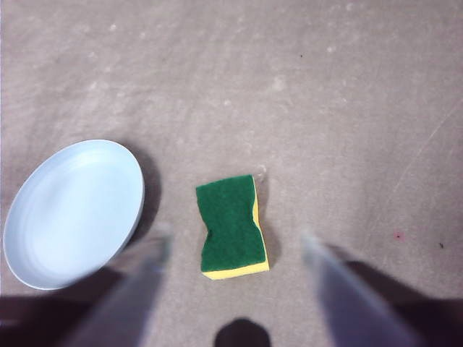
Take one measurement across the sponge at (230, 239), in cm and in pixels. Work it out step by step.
Physical span: about 10.7 cm
Edge pixels: (220, 179), (236, 276)
Apparent span = sqrt((236 - 220)^2 + (276 - 179)^2) = 98 px
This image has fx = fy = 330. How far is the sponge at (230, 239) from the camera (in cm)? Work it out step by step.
Depth = focal length * physical span / apparent span = 330 * 10.7 / 98 = 36.0 cm
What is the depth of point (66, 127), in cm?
53.2
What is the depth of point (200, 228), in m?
0.387
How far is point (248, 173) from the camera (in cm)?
40.2
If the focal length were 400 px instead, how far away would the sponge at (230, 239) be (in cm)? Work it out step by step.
Depth = focal length * physical span / apparent span = 400 * 10.7 / 98 = 43.7 cm
